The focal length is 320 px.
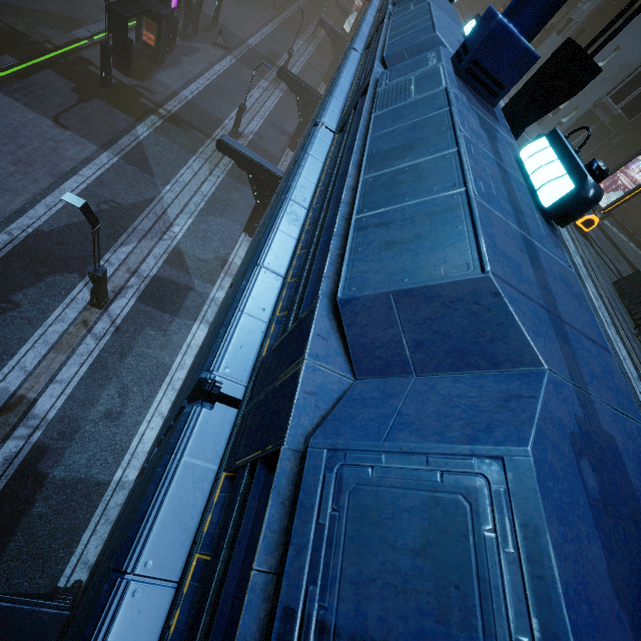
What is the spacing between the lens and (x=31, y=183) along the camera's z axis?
15.2 metres

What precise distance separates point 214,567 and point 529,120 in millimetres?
7309

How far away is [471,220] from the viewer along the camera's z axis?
2123 mm

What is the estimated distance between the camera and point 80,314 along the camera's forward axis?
13586 mm

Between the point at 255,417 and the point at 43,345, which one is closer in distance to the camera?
the point at 255,417

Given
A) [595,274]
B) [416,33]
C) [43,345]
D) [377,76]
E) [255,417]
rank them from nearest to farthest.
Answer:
[255,417], [377,76], [416,33], [595,274], [43,345]

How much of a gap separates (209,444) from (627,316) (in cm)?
1327

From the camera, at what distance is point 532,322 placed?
1755 mm

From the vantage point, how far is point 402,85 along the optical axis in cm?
439

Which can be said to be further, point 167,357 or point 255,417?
point 167,357

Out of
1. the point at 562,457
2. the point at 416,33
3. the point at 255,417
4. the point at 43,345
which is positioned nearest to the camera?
the point at 562,457

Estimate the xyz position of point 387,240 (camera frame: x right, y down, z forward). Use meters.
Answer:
(0.49, -0.58, 2.34)

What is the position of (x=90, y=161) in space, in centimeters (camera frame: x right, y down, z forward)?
(-1247, -861, 1739)

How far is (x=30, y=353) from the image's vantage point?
12.1 metres

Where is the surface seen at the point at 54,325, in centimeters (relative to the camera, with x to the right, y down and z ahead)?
(-1072, 18, 1292)

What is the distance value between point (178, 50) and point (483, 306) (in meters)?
35.9

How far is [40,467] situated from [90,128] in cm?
1812

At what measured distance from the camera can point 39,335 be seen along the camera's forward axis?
493 inches

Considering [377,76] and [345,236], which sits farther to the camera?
[377,76]

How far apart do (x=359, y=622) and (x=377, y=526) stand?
287 millimetres

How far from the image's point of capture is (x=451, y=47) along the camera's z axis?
5.39 m

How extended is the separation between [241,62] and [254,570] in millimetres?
40275

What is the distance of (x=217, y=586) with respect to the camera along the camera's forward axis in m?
1.66
